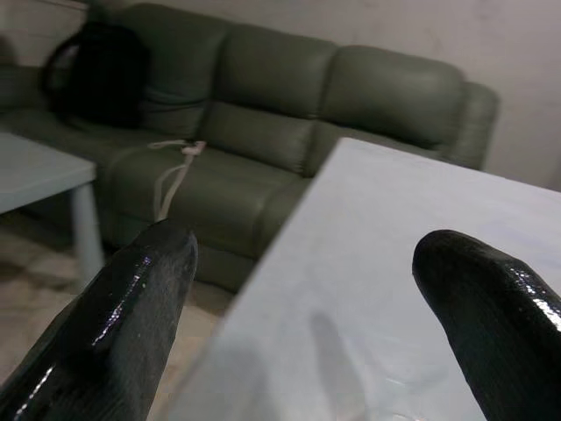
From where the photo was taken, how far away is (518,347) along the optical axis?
64mm

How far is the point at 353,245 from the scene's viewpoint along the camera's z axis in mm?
321

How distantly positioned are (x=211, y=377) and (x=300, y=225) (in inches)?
7.34

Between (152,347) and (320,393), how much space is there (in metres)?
0.12

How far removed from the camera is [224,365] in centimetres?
17.3

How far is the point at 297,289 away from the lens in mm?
241

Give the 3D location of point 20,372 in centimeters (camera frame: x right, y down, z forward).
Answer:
(-4.0, 2.4, 5.4)

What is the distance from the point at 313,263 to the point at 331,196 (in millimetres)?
163

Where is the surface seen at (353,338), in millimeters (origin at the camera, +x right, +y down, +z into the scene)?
(41, 74, 210)

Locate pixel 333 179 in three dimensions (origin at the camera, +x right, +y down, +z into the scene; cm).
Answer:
(6.9, -4.5, 49.0)

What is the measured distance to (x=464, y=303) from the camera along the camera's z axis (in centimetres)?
8.0

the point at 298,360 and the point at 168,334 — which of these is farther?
the point at 298,360

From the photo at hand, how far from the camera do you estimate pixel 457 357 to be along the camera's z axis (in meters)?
0.08

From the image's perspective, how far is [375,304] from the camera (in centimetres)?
24.4

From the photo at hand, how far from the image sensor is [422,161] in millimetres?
691

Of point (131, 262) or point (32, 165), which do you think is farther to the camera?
point (32, 165)

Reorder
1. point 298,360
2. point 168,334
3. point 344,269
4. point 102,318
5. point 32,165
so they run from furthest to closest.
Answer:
point 32,165 > point 344,269 > point 298,360 > point 168,334 > point 102,318

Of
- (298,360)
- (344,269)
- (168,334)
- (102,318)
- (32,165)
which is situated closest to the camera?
(102,318)

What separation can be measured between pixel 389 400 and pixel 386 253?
15.7cm

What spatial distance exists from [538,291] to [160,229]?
8.2cm

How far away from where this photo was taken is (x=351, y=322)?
22.3 centimetres

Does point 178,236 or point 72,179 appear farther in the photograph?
point 72,179

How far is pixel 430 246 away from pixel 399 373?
12.7 cm
